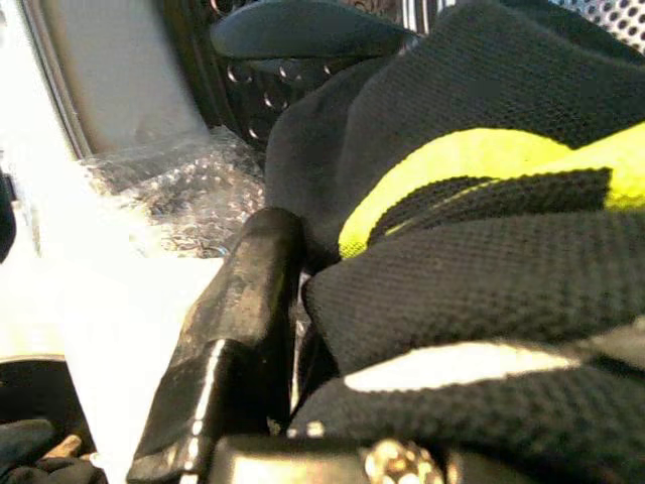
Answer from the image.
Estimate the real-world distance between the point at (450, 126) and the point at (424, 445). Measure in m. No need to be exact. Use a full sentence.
A string stretched from the point at (450, 126) to the point at (424, 445) would measure 0.05 metres.
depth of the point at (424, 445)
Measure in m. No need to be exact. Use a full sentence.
The estimated depth of the point at (424, 445) from the camera is 0.05 metres.
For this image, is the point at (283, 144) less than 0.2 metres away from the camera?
Yep
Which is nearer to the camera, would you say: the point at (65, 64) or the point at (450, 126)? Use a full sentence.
The nearer to the camera, of the point at (65, 64) and the point at (450, 126), is the point at (450, 126).
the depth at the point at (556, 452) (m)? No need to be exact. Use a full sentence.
The distance from the camera to the point at (556, 452) is 0.04 metres.
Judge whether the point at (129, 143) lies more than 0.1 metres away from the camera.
Yep
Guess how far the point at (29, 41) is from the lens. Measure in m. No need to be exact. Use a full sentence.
The camera sees the point at (29, 41) at a depth of 0.21 metres.
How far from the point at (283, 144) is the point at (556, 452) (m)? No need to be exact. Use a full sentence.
The point at (556, 452) and the point at (283, 144) sit about 0.10 metres from each other.
